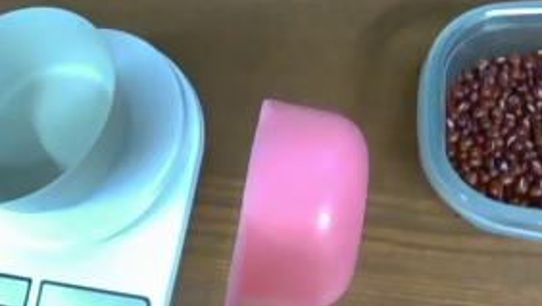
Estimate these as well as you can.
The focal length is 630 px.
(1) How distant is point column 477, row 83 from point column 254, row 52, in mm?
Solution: roughly 151mm
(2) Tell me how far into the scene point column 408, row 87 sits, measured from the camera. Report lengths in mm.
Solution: roughly 386mm
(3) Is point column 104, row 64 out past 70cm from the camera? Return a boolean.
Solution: false
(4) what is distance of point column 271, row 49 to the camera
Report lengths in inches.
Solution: roughly 16.3in
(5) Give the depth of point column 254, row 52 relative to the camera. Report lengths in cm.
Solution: roughly 41.5cm
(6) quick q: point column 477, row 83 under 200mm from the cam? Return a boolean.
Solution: false
